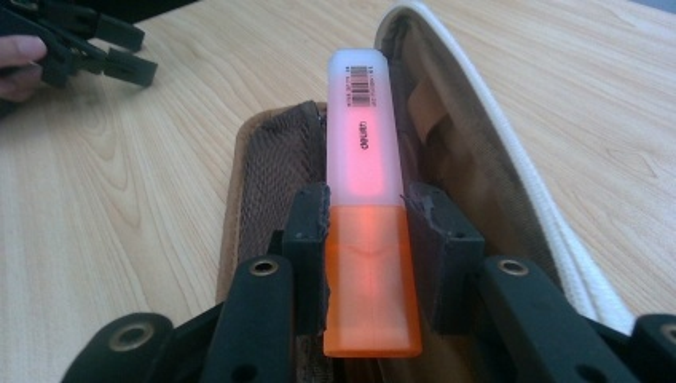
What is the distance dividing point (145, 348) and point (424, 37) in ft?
0.439

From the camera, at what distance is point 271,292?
0.205ft

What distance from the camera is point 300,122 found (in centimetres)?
19.5

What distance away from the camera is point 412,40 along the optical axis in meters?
0.157

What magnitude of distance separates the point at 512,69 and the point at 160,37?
370 millimetres

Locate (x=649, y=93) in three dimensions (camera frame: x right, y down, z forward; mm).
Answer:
(241, -75, 266)

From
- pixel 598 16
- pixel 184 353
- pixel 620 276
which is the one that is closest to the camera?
pixel 184 353

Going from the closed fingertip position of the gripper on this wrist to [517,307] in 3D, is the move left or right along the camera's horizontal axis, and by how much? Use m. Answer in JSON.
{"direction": "right", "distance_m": 0.021}

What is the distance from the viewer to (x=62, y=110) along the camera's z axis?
1.035 feet

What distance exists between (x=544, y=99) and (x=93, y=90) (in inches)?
15.91

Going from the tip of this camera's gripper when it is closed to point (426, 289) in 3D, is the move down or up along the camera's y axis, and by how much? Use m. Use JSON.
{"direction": "down", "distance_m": 0.017}

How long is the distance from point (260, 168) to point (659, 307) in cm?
21.2

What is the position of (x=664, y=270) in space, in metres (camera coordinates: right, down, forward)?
(0.171, 0.042, 0.181)

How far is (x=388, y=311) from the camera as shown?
85 mm

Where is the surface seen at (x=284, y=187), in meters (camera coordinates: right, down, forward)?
(-0.026, -0.002, 0.174)

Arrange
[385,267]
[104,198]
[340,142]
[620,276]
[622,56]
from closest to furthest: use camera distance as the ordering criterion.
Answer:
[385,267]
[340,142]
[620,276]
[104,198]
[622,56]

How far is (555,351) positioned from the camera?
0.049m

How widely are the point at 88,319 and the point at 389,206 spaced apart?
18.9 cm

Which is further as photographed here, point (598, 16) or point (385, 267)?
point (598, 16)

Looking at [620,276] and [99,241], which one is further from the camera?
[99,241]

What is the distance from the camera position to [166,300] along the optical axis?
194 millimetres

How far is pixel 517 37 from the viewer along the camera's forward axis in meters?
0.329

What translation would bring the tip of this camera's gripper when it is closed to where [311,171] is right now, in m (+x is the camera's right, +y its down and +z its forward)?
(-0.022, -0.016, 0.061)

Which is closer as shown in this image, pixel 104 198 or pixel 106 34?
pixel 104 198

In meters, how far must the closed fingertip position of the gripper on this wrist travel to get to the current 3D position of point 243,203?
0.087

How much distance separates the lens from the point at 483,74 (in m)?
0.297

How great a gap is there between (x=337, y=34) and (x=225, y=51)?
0.383 feet
